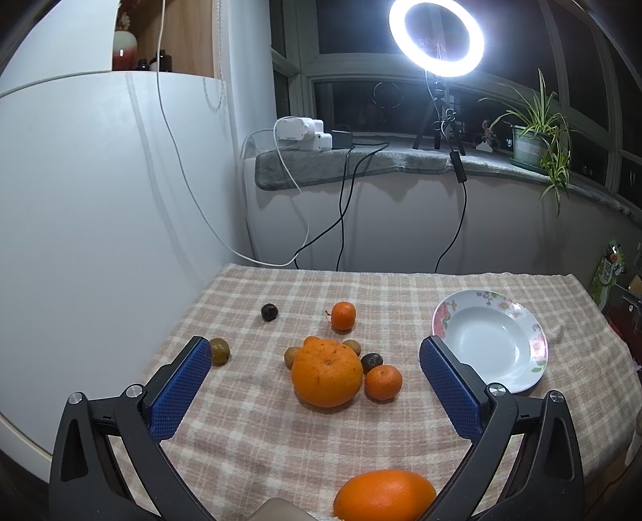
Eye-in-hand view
[INFO] closer to camera (the surface at column 366, row 403 vs the surface at column 508, row 233): the surface at column 366, row 403
[INFO] closer to camera (the surface at column 441, row 414 vs the surface at column 139, row 204): the surface at column 441, row 414
[INFO] closer to camera (the surface at column 198, row 316 vs the surface at column 241, row 178): the surface at column 198, row 316
[INFO] the surface at column 277, row 225 z-depth: 23.2 inches
